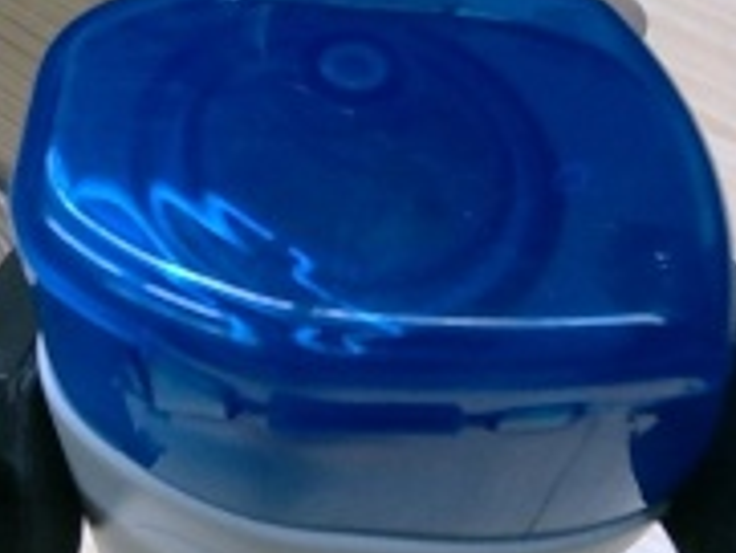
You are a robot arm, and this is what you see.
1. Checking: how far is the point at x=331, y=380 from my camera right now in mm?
63mm
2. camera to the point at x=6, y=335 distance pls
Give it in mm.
75mm
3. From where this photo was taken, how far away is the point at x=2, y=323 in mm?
77mm
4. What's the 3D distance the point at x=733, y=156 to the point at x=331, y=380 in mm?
338mm
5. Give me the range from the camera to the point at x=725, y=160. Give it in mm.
362mm
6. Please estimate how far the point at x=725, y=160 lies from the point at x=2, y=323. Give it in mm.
336mm
